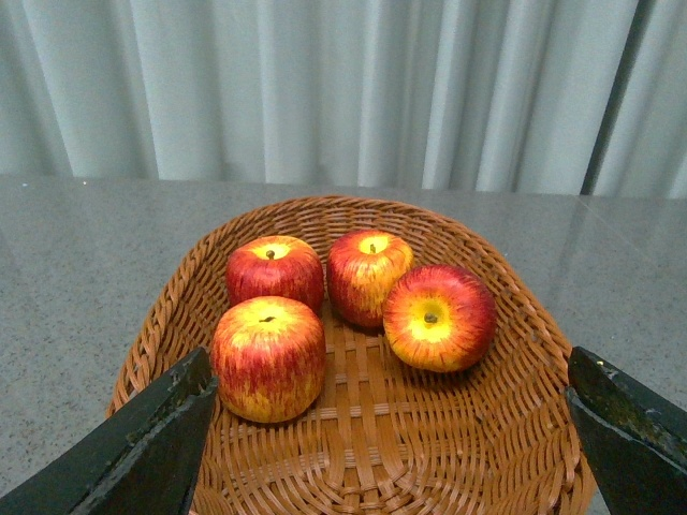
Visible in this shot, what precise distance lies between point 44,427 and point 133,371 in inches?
4.02

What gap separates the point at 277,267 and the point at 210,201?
0.340 meters

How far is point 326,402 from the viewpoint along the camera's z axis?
0.896 ft

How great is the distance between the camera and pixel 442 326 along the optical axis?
10.14 inches

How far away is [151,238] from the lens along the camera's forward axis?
48.6cm

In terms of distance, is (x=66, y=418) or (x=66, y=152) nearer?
(x=66, y=418)

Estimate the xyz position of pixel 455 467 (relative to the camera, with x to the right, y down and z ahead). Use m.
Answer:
(0.062, 0.112, 0.234)

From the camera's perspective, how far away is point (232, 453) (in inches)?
9.32

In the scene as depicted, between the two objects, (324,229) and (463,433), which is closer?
(463,433)

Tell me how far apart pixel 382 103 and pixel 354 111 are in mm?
45

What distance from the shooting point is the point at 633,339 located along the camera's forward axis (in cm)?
35.5

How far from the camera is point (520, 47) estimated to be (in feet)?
1.839

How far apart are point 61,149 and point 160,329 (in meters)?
0.599

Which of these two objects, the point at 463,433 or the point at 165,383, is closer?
the point at 165,383

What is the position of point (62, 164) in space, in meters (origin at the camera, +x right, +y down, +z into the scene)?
(-0.456, -0.162, 0.690)

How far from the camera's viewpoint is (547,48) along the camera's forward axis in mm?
588

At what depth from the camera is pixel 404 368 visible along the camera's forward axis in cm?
30.1

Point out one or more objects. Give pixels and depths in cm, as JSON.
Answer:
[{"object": "wicker basket", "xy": [515, 312], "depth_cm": 28.2}]
